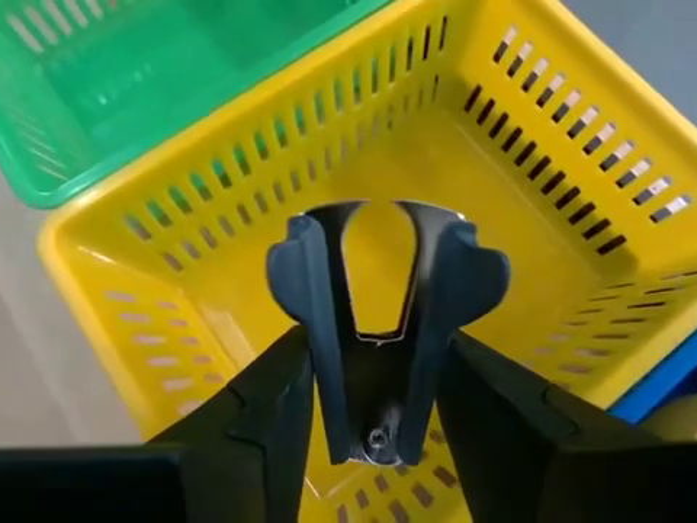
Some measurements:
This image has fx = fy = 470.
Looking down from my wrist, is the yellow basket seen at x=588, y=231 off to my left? No
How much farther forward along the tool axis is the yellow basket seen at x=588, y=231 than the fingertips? Looks like 2.3 in.
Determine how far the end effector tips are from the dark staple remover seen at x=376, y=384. It measures 0.6 in.
